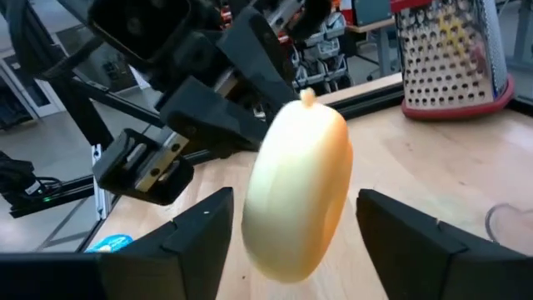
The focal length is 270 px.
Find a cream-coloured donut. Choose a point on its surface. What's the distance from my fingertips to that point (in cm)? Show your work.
Where the fingertips would meet: at (294, 198), depth ≈ 10.9 cm
Cream-coloured donut: at (298, 184), depth ≈ 8.9 cm
Forward = object depth − fingertip depth = 8.9 − 10.9 = -2.0 cm
Right of the fingertips ≈ 0.0 cm
Down from the fingertips ≈ -0.8 cm
Distance = √(forward² + right² + down²) = √((-2.0)² + 0.0² + (-0.8)²) = 2.2 cm
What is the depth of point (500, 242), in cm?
25.2
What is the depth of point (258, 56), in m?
0.138
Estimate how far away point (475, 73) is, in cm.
38.7
